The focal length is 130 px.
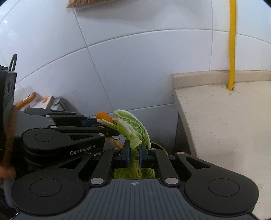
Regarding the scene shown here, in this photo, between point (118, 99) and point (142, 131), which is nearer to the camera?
point (142, 131)

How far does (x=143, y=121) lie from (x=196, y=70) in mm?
271

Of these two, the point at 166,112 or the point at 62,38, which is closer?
the point at 62,38

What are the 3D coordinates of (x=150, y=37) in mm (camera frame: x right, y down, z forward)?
(36, -183, 258)

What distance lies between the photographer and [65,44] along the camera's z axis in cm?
25.3

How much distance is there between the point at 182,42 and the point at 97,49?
0.213 m

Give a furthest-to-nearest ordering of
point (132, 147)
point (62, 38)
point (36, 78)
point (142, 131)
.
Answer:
1. point (36, 78)
2. point (62, 38)
3. point (142, 131)
4. point (132, 147)

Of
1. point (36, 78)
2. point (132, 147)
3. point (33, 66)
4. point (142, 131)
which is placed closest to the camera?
point (132, 147)

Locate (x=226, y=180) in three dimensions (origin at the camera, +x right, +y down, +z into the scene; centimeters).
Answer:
(4.9, 3.5, 4.8)

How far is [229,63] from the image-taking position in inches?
11.45

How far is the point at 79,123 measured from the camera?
0.177 metres

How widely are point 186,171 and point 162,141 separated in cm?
56.0

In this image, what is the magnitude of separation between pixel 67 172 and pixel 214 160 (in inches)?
9.57

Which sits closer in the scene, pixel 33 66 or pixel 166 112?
pixel 33 66

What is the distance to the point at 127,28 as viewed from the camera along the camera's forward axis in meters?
0.239

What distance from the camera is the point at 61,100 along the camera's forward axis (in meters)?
0.368

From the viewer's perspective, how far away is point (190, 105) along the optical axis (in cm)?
30.3

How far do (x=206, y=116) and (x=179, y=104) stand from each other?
8.2 cm

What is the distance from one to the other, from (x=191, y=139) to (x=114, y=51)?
272mm

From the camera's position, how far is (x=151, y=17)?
0.723ft

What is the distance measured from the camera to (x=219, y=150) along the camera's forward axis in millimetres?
208

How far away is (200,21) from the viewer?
0.214m

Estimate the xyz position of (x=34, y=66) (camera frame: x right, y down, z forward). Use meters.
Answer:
(-0.317, -0.149, 0.282)
